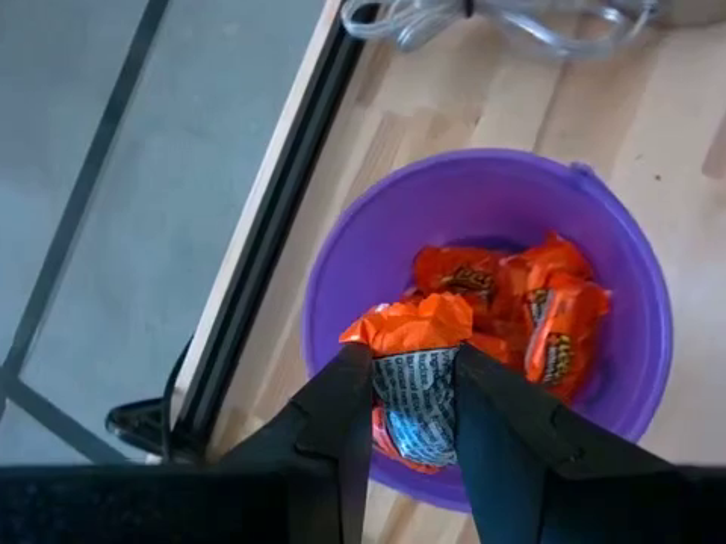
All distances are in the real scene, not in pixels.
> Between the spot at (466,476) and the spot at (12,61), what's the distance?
~219.9 cm
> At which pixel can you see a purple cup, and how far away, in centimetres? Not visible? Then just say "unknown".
(484,194), 23.9 cm
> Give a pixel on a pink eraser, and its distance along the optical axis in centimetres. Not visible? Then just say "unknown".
unknown
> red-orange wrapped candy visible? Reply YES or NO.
YES
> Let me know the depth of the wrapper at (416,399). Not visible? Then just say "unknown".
~9.8 cm
